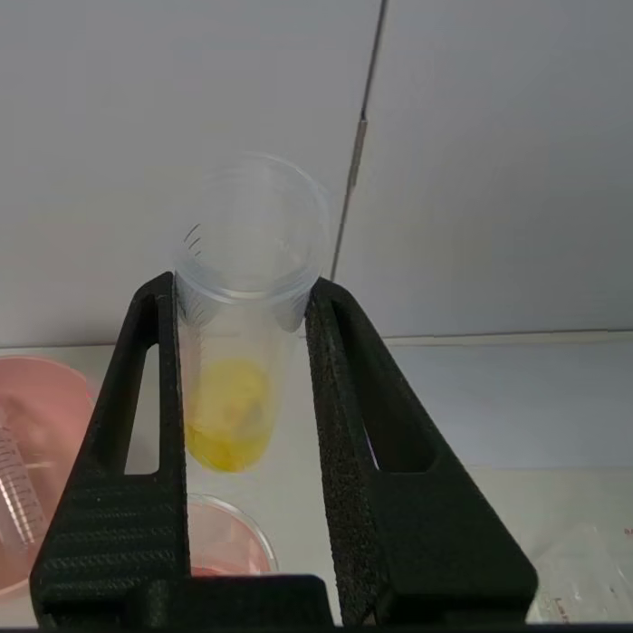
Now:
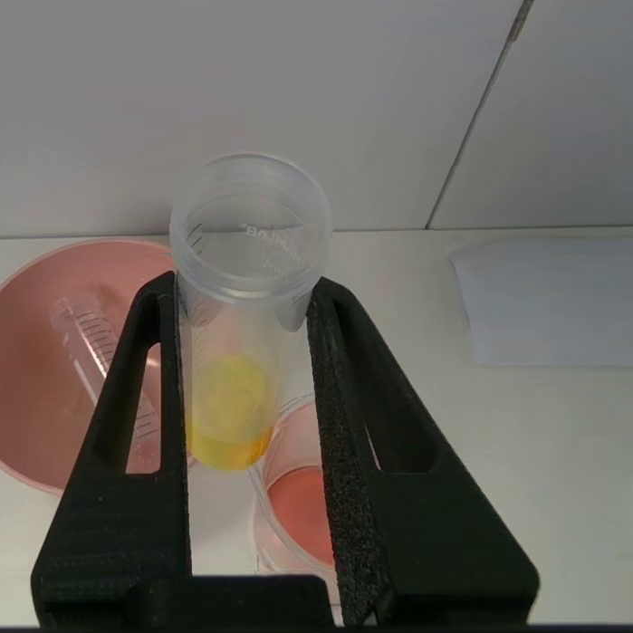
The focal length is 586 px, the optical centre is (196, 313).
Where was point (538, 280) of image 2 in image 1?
[417, 386]
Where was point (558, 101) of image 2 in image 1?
[406, 233]
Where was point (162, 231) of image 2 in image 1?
[79, 342]
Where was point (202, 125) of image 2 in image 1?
[98, 254]
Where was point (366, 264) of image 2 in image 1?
hidden
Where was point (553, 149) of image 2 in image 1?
[415, 271]
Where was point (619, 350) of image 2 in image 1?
[488, 453]
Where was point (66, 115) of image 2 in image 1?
out of view
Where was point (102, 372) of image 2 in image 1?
out of view
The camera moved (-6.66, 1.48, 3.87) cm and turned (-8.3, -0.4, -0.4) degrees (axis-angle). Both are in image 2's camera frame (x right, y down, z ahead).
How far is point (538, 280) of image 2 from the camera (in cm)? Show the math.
Same point in image 1: (417, 386)
Lens distortion: small
With the camera's turn undone = (417, 386) rotated by (8.3, 0.4, 0.4) degrees = (420, 302)
Shift in x = 420 - 538 = -118 px
Pixels from centre = 420 - 196 = 224 px
Depth = (focal length * move right - pixels from centre * move ahead) / shift = (586 * (-6.66) - 224 * 3.87) / (-118) = (-3902.76 - 866.88) / (-118) = -4769.64 / (-118) = 40.4 cm
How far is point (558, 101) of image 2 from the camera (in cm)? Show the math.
Same point in image 1: (406, 233)
Lens distortion: small
With the camera's turn undone = (406, 233) rotated by (8.3, 0.4, 0.4) degrees = (418, 145)
Shift in x = 418 - 558 = -140 px
Pixels from centre = 418 - 196 = 222 px
Depth = (focal length * move right - pixels from centre * move ahead) / shift = (586 * (-6.66) - 222 * 3.87) / (-140) = (-3902.76 - 859.14) / (-140) = -4761.9 / (-140) = 34.0 cm
